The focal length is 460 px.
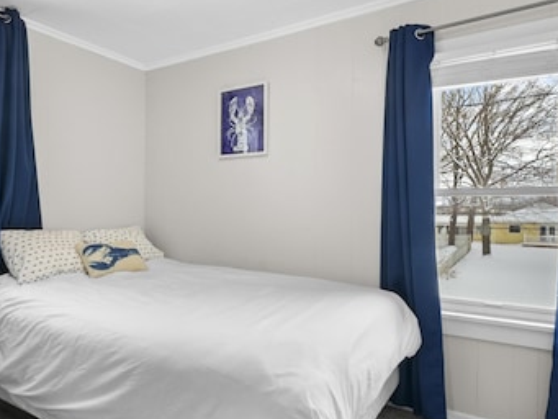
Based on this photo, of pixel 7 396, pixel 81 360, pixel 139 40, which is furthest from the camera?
pixel 139 40

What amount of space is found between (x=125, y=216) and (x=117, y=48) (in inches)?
51.5

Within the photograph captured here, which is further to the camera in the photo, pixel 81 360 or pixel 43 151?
pixel 43 151

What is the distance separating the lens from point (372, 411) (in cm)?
216

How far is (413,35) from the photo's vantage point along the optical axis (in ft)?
8.85

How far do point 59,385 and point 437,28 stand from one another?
8.48 feet

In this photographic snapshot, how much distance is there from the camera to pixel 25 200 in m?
2.66

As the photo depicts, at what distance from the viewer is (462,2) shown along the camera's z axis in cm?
268

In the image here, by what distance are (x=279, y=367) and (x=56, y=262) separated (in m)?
1.72

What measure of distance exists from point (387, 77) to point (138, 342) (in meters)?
2.02

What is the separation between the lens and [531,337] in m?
2.52

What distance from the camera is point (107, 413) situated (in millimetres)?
1627

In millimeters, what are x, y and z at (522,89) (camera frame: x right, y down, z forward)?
(1271, -644, 2710)

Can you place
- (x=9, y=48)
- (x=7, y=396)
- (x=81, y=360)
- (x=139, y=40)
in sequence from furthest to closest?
(x=139, y=40)
(x=9, y=48)
(x=7, y=396)
(x=81, y=360)

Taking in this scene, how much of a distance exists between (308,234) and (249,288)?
73 cm

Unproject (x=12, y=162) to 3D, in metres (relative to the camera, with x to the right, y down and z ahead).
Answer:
(-1.60, -0.28, 2.53)

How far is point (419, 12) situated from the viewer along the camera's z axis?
277 centimetres

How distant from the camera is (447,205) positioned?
9.34ft

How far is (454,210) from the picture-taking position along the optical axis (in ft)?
9.31

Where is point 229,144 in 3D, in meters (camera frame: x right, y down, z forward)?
(-0.38, -0.47, 3.36)

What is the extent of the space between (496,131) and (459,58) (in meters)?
0.46

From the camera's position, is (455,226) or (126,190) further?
(126,190)

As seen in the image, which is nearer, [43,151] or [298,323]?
[298,323]
